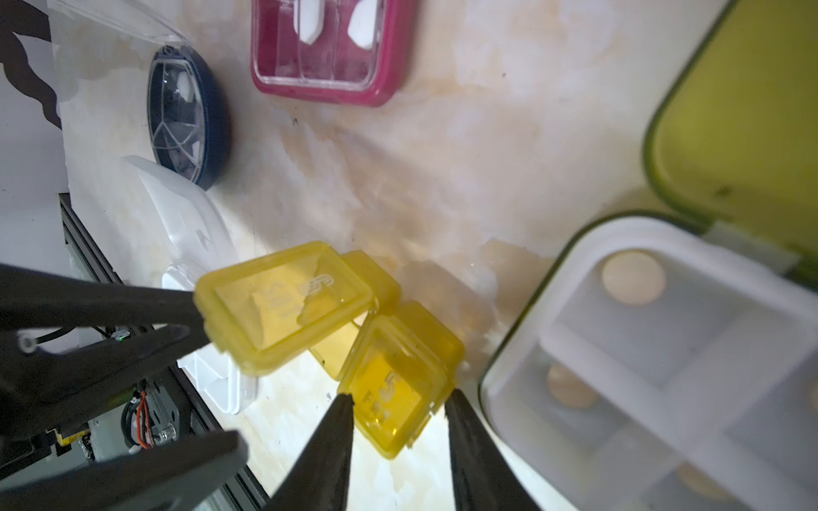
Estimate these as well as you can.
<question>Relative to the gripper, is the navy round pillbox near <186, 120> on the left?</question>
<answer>yep</answer>
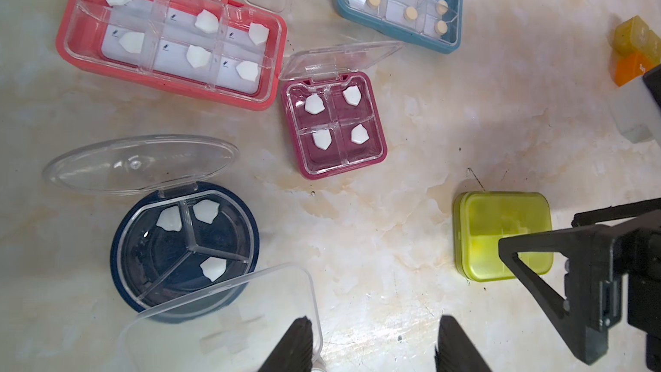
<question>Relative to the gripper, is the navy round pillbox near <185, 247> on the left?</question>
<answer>yep</answer>
